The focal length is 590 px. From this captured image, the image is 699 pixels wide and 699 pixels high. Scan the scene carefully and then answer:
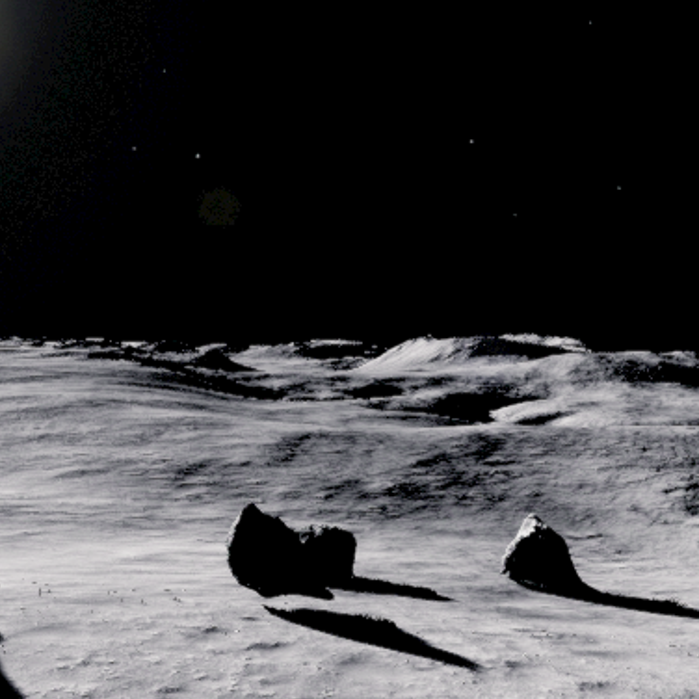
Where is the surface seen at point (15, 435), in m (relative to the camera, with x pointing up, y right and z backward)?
(-8.57, -33.46, -60.06)

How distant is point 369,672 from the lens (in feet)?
25.3

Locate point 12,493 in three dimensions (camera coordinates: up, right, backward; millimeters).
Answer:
(-7893, -18701, -33587)

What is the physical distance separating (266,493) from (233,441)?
1852 centimetres

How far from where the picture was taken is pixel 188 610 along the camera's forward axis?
10.5 m

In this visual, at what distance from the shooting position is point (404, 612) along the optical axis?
12.8m

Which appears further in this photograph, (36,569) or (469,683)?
(36,569)

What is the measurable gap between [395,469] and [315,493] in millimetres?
10347

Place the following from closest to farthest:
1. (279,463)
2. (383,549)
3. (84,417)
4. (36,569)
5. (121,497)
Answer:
(36,569) < (383,549) < (121,497) < (279,463) < (84,417)

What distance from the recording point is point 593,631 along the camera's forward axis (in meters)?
12.9

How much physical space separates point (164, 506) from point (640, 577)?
23.2 metres

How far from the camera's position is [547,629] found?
12.5 m

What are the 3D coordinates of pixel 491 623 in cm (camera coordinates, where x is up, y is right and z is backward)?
(-528, 274, -1246)

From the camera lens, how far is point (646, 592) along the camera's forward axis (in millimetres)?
20874

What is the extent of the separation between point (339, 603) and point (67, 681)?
295 inches

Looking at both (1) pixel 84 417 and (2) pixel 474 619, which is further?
(1) pixel 84 417

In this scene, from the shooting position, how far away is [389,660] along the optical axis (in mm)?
8204

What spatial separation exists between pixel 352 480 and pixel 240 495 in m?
9.33

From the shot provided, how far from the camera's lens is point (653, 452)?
5897 centimetres

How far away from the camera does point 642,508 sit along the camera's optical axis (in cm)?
4177

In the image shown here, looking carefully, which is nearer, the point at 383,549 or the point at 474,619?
the point at 474,619

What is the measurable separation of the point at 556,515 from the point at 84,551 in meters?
29.3

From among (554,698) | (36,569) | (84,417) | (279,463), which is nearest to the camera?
(554,698)
